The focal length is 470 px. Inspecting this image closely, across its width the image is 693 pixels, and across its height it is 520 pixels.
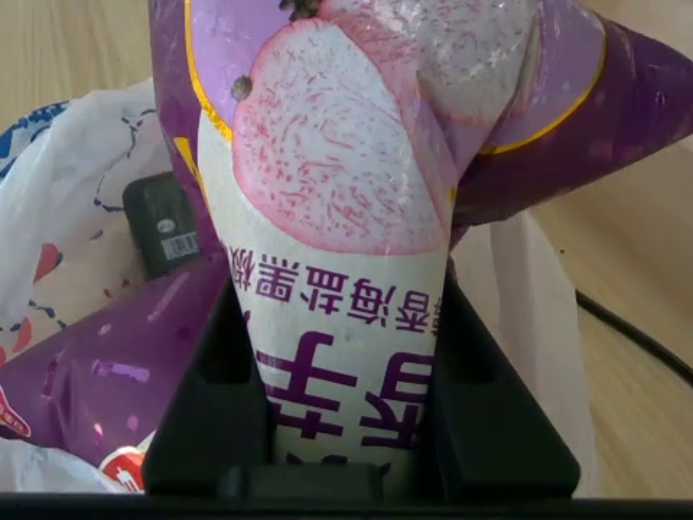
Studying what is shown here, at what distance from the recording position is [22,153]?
0.542 ft

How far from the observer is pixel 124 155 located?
0.629 feet

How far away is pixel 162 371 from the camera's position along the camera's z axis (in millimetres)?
99

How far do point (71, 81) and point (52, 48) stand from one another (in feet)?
0.166

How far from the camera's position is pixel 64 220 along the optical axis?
0.564ft

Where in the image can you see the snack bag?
(338, 217)

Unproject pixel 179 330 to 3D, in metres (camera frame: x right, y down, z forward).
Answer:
(-0.038, 0.016, 0.106)

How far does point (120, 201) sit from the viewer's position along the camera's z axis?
19.2cm

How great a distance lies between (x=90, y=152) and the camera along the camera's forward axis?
0.592ft

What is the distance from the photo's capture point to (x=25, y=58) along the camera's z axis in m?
0.324

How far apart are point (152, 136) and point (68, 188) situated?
0.044m

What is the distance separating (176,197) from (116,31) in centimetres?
26.2

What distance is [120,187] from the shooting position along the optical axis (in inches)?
7.55

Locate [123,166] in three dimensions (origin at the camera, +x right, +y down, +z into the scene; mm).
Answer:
(-95, -40, 192)
